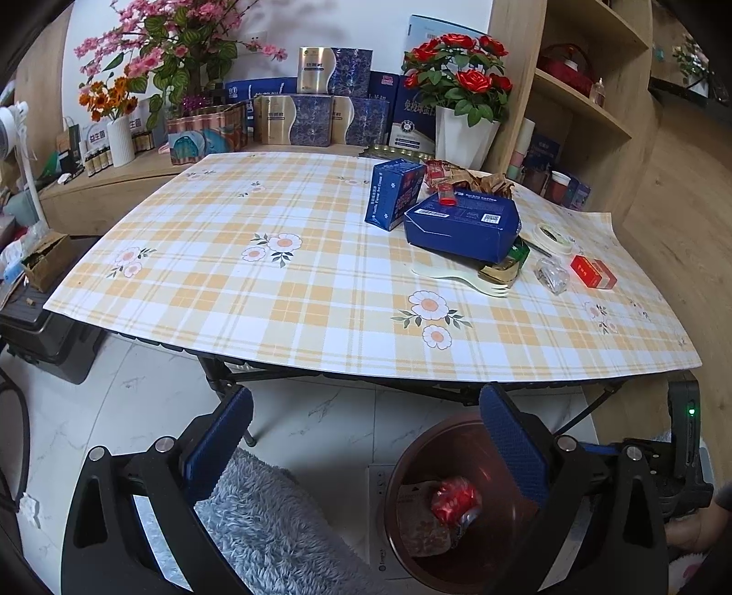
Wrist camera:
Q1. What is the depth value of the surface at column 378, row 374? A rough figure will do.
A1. I'd estimate 20 centimetres.

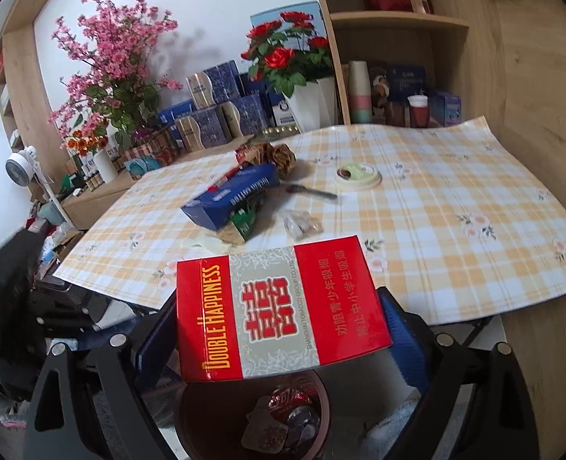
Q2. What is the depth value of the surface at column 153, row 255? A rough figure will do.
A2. I'd estimate 39 centimetres.

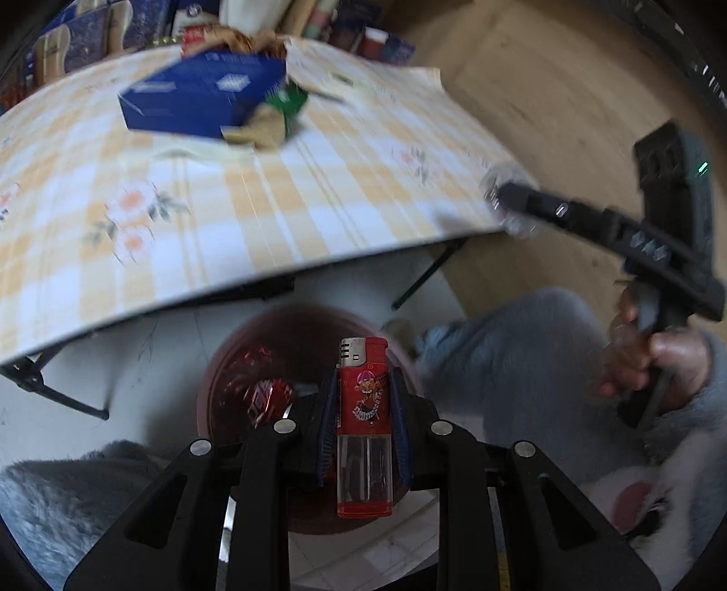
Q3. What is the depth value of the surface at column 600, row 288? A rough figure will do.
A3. I'd estimate 52 centimetres.

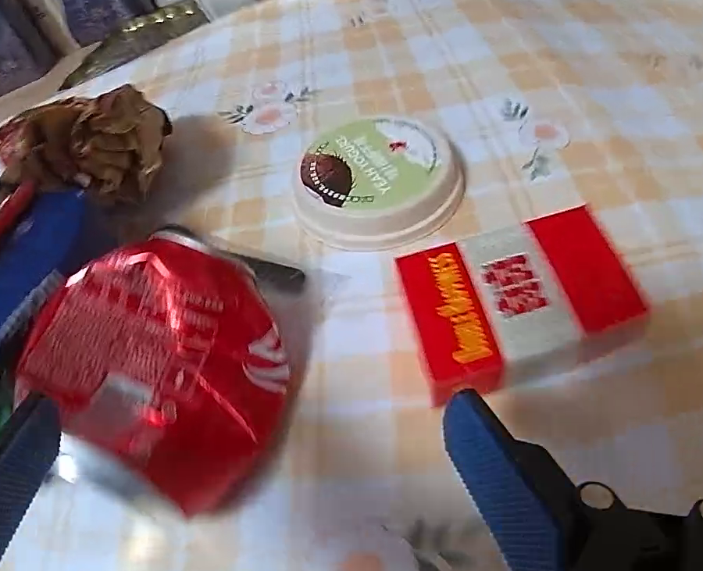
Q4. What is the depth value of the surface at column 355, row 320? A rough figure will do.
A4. I'd estimate 20 centimetres.

